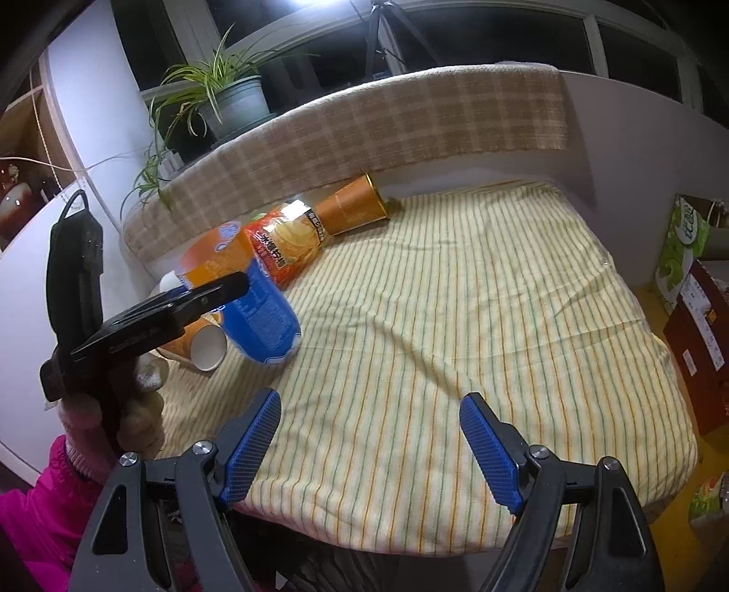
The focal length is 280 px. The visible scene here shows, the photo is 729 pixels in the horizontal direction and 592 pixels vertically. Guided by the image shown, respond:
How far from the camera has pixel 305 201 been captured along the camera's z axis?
16.82 inches

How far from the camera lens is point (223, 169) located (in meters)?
0.388

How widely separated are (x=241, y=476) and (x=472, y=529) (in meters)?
0.134

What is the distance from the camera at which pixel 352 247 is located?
363 millimetres

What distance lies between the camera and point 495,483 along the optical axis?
7.2cm

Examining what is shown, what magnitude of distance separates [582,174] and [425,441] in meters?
0.464

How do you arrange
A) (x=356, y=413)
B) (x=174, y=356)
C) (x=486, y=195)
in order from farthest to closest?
(x=486, y=195), (x=174, y=356), (x=356, y=413)

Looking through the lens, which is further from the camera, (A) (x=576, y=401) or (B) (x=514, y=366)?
(B) (x=514, y=366)

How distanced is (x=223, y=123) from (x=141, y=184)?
207 mm

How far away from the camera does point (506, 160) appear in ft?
1.103

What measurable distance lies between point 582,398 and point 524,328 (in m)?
0.075

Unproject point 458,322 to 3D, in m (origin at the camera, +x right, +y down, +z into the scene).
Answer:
(0.075, 0.007, 0.223)

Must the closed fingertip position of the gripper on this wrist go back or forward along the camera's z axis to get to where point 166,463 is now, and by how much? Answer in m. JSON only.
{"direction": "back", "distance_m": 0.069}

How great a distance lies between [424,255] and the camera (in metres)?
0.306

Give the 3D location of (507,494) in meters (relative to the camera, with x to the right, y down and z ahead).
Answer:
(0.041, 0.053, 0.062)

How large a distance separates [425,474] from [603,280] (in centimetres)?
23.7

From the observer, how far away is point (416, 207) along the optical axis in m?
0.389

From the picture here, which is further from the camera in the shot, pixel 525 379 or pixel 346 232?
pixel 346 232

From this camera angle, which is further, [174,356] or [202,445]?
[174,356]

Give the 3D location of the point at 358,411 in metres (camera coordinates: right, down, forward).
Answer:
(-0.007, 0.072, 0.200)

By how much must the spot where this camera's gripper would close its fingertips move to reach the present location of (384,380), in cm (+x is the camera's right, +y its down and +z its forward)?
(1.2, 1.5, 8.3)

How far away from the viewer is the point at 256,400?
3.90 inches

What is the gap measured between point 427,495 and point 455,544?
3.8cm

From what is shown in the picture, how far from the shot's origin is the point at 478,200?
13.51 inches

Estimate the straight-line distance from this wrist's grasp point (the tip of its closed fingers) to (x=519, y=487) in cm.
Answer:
8.2

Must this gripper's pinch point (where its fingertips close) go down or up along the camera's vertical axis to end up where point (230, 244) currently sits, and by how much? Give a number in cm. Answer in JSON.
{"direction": "up", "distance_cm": 8.6}

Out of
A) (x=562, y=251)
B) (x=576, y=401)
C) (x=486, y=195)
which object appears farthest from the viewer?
(x=486, y=195)
